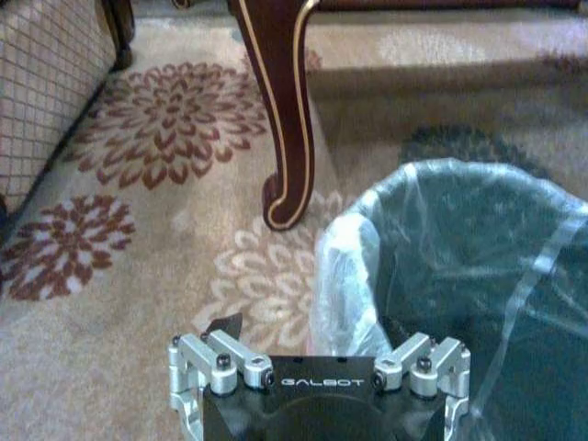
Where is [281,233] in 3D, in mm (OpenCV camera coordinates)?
(-33, 18, 602)

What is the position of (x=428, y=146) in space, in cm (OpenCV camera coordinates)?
(34.2, -14.8, 77.8)

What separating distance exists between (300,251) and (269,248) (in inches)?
2.40

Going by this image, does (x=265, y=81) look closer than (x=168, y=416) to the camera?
No

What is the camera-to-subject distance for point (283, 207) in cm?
60.4

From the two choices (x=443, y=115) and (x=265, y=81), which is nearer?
(x=265, y=81)

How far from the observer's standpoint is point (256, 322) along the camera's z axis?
48.0cm

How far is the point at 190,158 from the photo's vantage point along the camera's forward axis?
76.6 centimetres

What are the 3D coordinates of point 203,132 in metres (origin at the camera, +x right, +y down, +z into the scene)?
(-0.268, -0.190, 0.848)

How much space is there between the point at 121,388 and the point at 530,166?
0.92 metres

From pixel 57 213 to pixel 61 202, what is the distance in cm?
3.0

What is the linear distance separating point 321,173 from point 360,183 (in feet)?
0.32

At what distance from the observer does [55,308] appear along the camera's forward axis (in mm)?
494

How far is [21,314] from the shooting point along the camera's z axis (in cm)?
48.5

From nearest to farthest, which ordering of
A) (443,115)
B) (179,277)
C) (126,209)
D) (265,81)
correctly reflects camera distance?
(265,81), (179,277), (126,209), (443,115)

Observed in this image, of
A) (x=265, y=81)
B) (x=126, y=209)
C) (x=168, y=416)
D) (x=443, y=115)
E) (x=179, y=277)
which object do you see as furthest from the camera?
(x=443, y=115)

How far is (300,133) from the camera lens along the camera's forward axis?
532 mm

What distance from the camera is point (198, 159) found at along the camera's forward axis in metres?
0.77

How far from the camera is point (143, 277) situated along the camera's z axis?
533 millimetres

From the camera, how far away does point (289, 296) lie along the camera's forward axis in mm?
514

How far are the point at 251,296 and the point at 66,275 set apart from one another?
34.0 cm

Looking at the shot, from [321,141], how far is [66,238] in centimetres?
59.3

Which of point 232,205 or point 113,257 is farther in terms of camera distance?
point 232,205
